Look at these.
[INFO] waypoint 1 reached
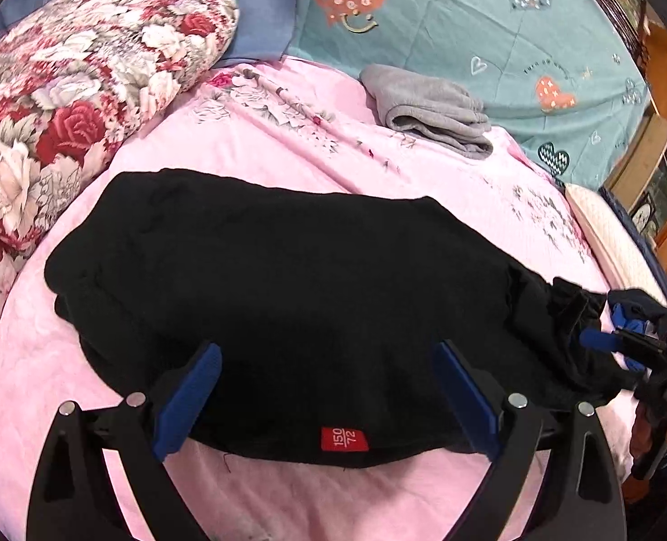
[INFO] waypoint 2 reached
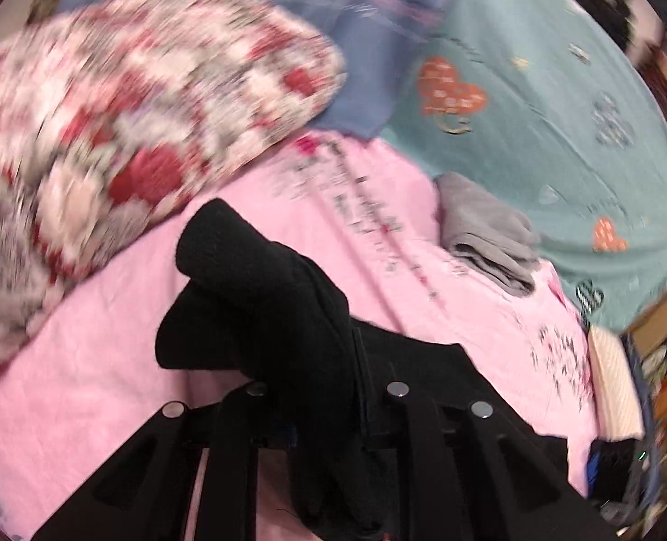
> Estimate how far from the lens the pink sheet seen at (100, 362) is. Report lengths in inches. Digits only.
5.4
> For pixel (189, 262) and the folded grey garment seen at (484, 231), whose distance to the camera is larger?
folded grey garment seen at (484, 231)
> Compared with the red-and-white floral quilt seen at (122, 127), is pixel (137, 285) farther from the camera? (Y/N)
Y
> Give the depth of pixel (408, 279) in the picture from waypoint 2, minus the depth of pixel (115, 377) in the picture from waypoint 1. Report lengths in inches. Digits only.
10.2
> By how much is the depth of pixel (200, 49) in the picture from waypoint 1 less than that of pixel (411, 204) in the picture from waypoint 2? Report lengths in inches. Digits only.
7.9
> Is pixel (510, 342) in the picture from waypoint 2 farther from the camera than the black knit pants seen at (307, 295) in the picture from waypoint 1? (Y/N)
Y
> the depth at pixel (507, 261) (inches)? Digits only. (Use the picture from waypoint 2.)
16.1
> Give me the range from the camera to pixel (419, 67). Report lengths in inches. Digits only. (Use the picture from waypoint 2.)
17.6
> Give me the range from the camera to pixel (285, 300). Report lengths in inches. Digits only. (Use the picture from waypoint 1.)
5.7
